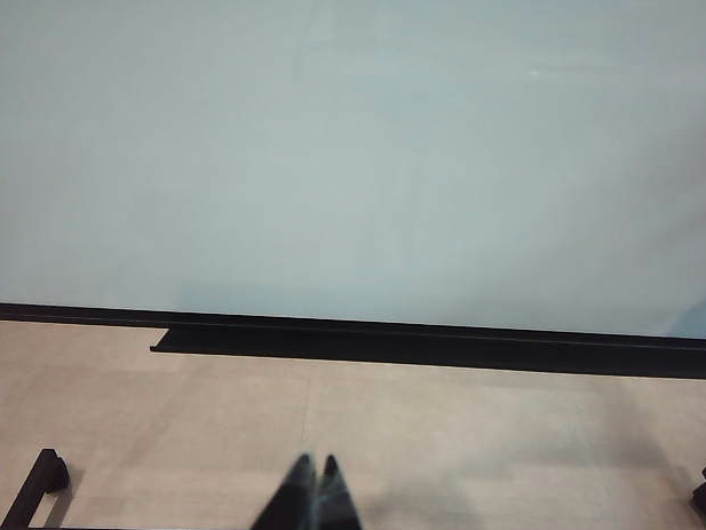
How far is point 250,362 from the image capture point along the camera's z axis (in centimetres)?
57.3

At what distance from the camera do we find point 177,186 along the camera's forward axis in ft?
1.770

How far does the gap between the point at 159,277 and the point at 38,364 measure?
153 mm

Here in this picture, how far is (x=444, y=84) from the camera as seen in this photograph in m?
0.465

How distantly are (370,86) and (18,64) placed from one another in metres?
0.318

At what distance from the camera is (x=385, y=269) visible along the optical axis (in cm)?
58.3

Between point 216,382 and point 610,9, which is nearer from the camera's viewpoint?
point 610,9

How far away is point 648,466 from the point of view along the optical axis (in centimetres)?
47.6

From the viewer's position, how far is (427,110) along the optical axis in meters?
0.481

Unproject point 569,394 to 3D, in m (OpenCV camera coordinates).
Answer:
(0.228, 0.136, 0.543)

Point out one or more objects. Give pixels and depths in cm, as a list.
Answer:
- whiteboard [357, 151]: 50.7 cm

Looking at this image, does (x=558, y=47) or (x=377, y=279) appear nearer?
(x=558, y=47)

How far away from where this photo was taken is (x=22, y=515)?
41.1 cm

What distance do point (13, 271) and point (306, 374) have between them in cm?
36.3

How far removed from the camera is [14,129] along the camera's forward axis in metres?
0.516

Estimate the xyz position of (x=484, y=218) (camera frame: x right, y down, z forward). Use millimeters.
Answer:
(138, -49, 541)

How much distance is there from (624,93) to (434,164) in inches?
7.00
